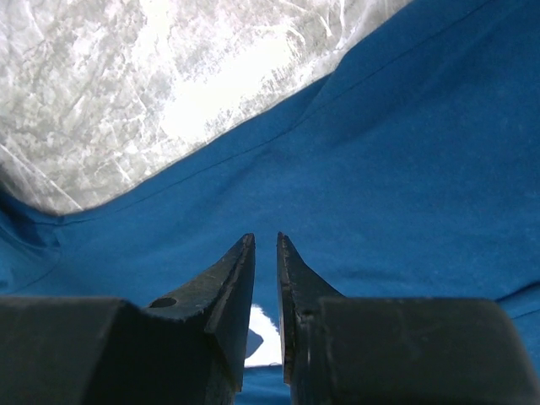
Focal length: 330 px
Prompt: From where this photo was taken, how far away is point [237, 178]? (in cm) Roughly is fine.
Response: about 22 cm

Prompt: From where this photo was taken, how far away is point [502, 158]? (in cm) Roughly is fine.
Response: about 17 cm

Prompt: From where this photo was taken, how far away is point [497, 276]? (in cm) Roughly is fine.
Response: about 21 cm

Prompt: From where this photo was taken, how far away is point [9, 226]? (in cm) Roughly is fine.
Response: about 29 cm

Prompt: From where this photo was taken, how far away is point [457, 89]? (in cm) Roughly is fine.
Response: about 16 cm

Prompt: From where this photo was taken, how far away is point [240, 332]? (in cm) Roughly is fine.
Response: about 10 cm

